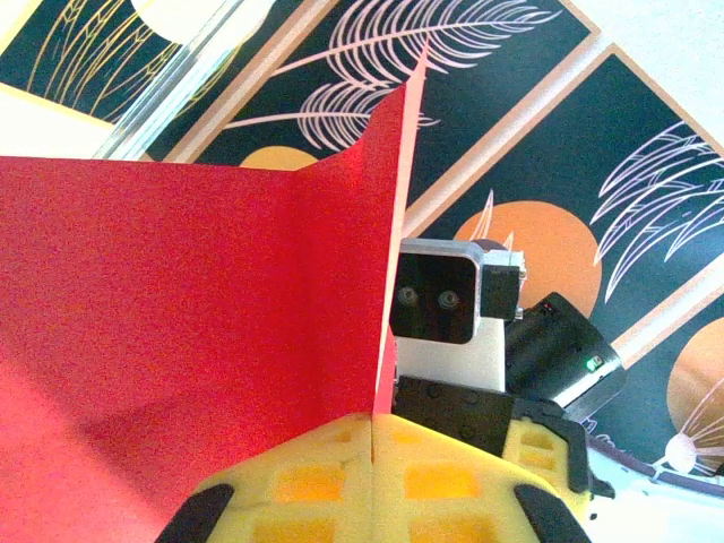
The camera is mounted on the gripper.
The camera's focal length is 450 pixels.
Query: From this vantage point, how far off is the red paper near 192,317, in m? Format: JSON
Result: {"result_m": 0.156}
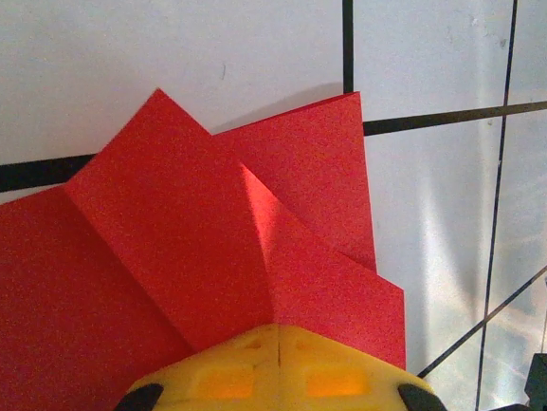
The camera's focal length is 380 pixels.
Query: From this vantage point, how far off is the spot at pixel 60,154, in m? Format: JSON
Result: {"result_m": 0.059}
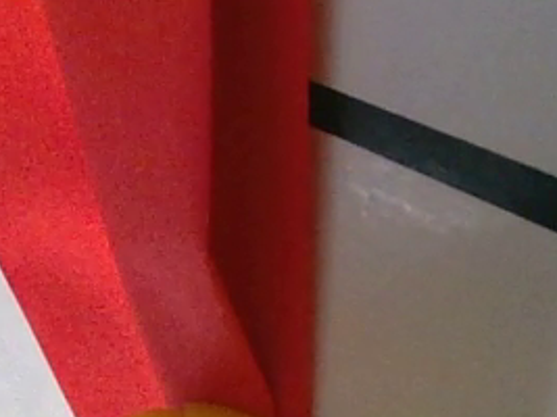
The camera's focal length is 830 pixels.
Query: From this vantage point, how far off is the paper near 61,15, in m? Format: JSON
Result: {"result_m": 0.086}
